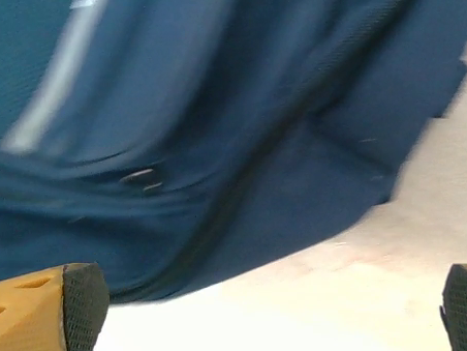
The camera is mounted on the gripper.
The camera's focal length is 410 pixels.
Would tapping the zipper located at x=160, y=281 from the left move it closer to the middle of the image?
A) yes B) no
A) yes

If the zipper located at x=160, y=281 were pushed to the left in the image, would it end up nearer the photo's centre?
A) no B) yes
A) no

